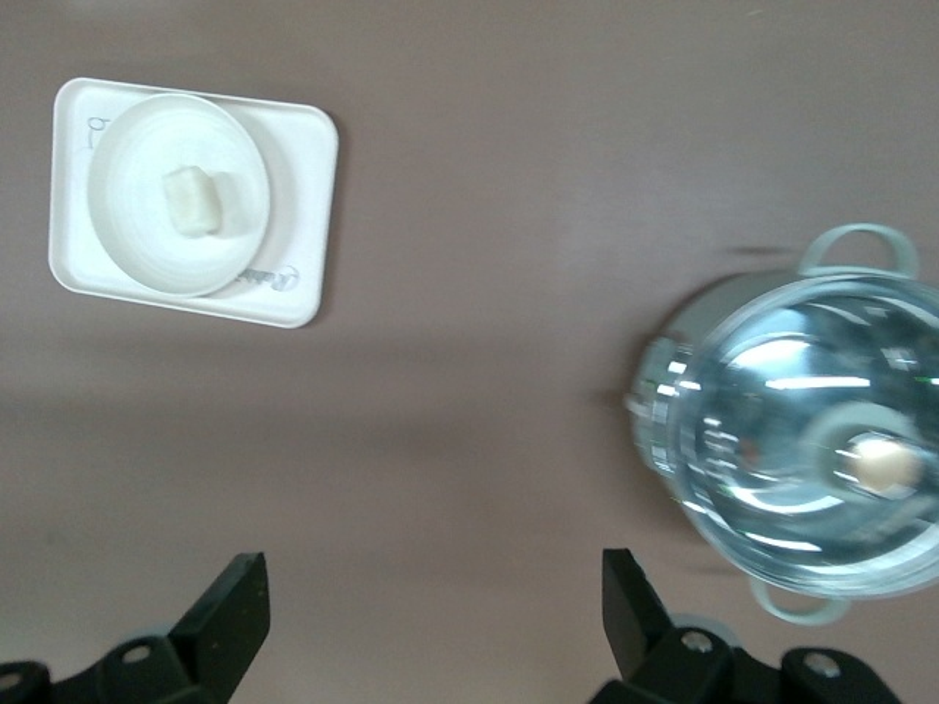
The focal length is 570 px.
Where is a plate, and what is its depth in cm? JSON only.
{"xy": [173, 132], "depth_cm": 57.2}
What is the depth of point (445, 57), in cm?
53.3
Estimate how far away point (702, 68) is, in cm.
50.4
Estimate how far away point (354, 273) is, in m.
0.573
